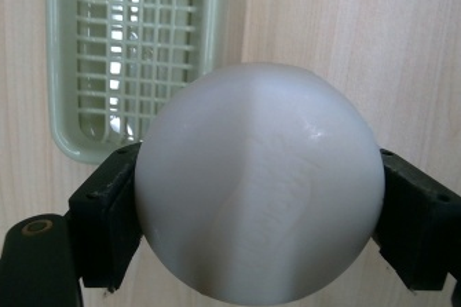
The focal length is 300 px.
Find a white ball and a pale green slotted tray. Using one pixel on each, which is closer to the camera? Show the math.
White ball: pixel (259, 174), depth ≈ 6.9 cm
Pale green slotted tray: pixel (134, 29), depth ≈ 16.3 cm
Compare the depths: 6.9 < 16.3
Answer: white ball
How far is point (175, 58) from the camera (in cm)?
16.4
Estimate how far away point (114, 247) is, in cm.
7.0
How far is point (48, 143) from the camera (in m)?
0.195
